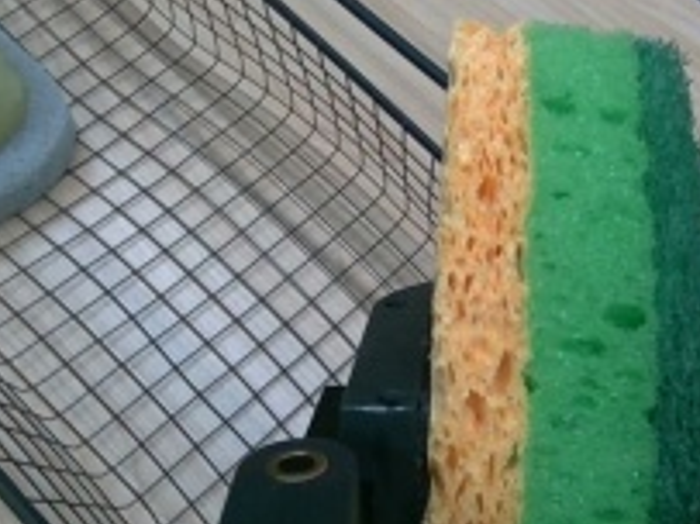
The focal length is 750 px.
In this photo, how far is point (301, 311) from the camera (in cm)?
28.8

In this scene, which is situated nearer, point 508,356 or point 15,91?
point 508,356

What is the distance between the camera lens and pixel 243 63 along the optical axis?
332 mm

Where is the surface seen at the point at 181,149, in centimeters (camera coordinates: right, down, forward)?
(-6.6, -4.4, 31.7)

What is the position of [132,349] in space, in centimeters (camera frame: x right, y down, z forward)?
(-7.5, 3.2, 28.0)

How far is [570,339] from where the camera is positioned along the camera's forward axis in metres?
0.07

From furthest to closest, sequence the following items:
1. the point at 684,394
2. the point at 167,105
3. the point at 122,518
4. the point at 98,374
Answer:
the point at 167,105 > the point at 98,374 > the point at 122,518 > the point at 684,394

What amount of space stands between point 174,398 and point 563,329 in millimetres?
224

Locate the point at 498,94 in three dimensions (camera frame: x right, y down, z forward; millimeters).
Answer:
(16, -18, 78)

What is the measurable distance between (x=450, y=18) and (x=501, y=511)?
32.0 centimetres

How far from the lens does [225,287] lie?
291mm

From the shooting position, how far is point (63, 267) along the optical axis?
0.963 ft

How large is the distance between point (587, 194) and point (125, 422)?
0.23 m

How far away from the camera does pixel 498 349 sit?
6.9cm

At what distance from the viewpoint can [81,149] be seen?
0.32 metres

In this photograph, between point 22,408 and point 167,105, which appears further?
point 167,105

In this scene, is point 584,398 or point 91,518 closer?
point 584,398

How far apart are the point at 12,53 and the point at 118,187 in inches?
2.37

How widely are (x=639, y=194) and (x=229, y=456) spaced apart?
0.22 m

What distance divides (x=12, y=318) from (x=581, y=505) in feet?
0.85

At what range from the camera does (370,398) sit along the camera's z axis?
76mm

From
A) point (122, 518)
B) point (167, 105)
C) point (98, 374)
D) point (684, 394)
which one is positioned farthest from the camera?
point (167, 105)

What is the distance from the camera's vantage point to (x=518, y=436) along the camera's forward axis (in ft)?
0.22
